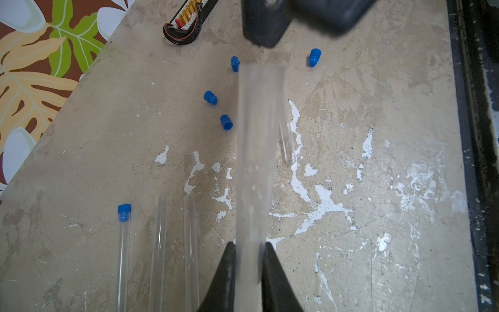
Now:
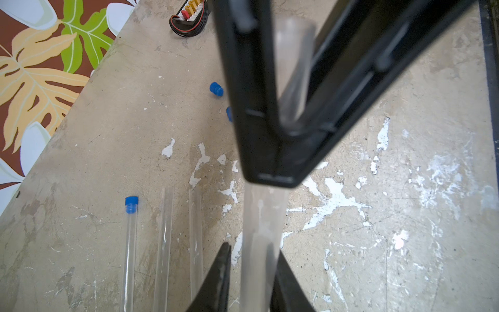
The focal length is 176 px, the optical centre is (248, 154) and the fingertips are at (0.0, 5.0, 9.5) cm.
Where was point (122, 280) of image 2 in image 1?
[114, 290]
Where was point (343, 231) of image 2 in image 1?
[332, 235]
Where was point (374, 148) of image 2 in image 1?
[360, 157]
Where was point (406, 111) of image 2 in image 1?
[388, 122]
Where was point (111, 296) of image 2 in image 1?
[103, 306]
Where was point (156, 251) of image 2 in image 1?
[150, 259]
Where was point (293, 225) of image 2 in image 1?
[285, 230]
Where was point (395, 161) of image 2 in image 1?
[378, 169]
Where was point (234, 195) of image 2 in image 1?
[228, 202]
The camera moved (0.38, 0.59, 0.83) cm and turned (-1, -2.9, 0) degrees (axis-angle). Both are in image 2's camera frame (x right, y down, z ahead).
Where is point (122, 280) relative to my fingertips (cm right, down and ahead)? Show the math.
Same point in image 1: (114, 290)
Lens distortion: small
With the camera's turn undone = (114, 290) rotated by (1, 2.9, 0) degrees = (129, 280)
Shift in x = 129 - 122 = 7 px, too small to triangulate
Depth ≈ 22.6 cm
Right of the camera ≈ -16.4 cm
Down from the camera ≈ 15.4 cm
From the fingertips = (right, down, depth) - fingertips = (-16.4, 15.4, 22.6) - (0.0, 5.0, 9.5) = (-16.4, 10.4, 13.1) cm
Between the fingers? no
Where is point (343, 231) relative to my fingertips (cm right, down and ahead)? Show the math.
Same point in image 1: (332, 235)
Lens distortion: small
With the camera's turn undone = (332, 235) rotated by (1, 2.9, 0) degrees = (342, 233)
Shift in y = 233 - 231 = 2 px, too small to triangulate
Depth ≈ 18.1 cm
Right of the camera ≈ 9.8 cm
Down from the camera ≈ 7.5 cm
From the fingertips = (right, down, depth) - fingertips = (9.8, 7.5, 18.1) - (0.0, 5.0, 9.5) = (9.8, 2.5, 8.6) cm
Between the fingers? no
